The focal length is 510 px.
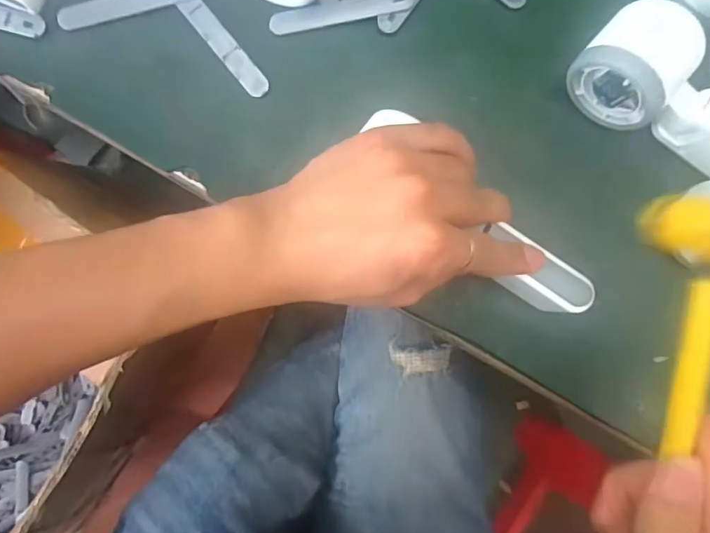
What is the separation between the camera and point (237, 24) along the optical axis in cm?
33.4

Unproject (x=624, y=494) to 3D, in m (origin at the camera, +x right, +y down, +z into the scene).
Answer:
(0.135, 0.115, 0.258)

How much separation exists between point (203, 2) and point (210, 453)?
35.1cm

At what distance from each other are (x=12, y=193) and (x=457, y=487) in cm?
53.0

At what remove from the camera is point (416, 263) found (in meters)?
0.24

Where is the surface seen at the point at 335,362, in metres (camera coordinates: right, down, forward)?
(-0.020, 0.094, 0.490)

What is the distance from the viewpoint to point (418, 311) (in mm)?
335

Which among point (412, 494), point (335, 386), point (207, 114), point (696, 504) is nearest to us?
point (696, 504)

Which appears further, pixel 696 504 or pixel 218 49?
pixel 218 49

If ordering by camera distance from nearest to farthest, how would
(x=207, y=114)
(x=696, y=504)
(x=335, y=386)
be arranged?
(x=696, y=504)
(x=207, y=114)
(x=335, y=386)

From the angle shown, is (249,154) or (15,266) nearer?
(15,266)

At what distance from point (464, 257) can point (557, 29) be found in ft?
0.68

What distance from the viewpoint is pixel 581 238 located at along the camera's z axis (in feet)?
1.26

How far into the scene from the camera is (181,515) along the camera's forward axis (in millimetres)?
406

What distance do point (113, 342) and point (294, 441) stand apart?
0.25m

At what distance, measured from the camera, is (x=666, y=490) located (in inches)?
9.09

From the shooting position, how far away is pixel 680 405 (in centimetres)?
23.3

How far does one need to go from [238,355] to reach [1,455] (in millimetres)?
373

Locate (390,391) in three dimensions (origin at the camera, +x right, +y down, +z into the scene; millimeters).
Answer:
(29, 107, 429)

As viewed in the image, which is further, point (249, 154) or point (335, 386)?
point (335, 386)

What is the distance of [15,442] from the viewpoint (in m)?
0.63

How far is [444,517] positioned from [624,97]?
1.112 ft

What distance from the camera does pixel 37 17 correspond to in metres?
0.33
